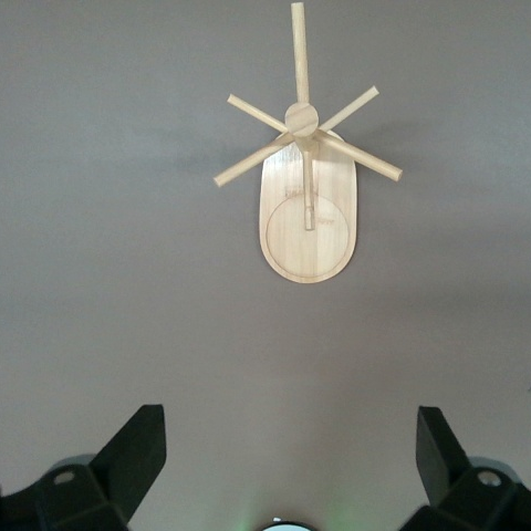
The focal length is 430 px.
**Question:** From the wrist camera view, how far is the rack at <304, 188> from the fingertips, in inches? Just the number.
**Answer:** 17.5

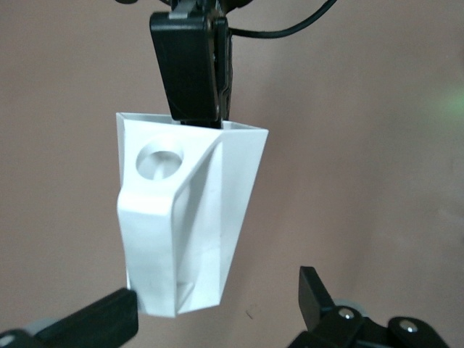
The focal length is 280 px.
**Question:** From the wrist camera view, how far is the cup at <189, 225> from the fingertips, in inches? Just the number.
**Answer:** 1.5

